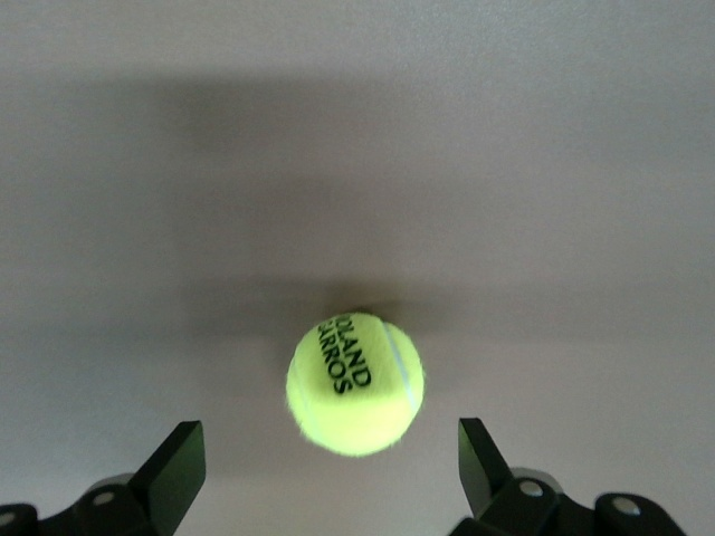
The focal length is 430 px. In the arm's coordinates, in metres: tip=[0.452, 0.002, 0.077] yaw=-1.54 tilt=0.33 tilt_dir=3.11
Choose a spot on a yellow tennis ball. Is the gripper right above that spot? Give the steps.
Yellow tennis ball: at (355, 376)
Spot straight below the gripper: (335, 386)
Error right in the image ≈ 0.008 m
Error up in the image ≈ 0.003 m
Image right, in the arm's axes = (cos(yaw), sin(yaw)) = (cos(-1.54), sin(-1.54)) = (0.031, -1.000)
Image up, in the arm's axes = (-sin(yaw), cos(yaw)) = (1.000, 0.031)
Move = error right · image right + error up · image up = 0.008 · (0.031, -1.000) + 0.003 · (1.000, 0.031) = (0.003, -0.008) m
Target = tip + move = (0.452, 0.002) + (0.003, -0.008) = (0.455, -0.006) m
Length of the move = √(0.003² + (-0.008)²) = 0.009 m
Lined up (within 0.02 m)? 0.009 < 0.02, so yes
